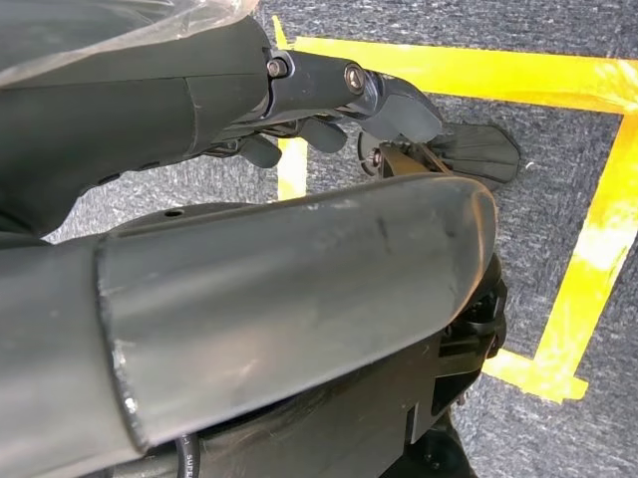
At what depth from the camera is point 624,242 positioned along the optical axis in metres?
0.576

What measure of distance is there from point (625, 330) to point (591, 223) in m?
0.180

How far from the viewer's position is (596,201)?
571mm

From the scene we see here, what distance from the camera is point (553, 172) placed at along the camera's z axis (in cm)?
58.1

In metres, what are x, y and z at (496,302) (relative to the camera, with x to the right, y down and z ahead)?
(0.106, 0.038, 0.254)

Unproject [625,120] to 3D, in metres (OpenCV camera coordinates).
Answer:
(0.380, -0.147, 0.521)

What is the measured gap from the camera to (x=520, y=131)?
0.578 meters

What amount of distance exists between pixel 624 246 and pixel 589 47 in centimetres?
26.9

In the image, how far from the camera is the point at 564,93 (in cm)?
53.8

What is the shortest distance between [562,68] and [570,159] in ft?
0.389

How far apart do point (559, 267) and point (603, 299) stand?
77 mm

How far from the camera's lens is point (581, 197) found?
57.7 cm

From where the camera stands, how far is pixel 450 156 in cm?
63.2

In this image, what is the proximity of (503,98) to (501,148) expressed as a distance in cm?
6.8

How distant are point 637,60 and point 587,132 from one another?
3.70 inches

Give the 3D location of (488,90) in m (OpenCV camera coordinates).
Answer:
(0.231, -0.203, 0.576)

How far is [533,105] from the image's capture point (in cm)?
55.8

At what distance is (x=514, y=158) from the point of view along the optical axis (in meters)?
0.594
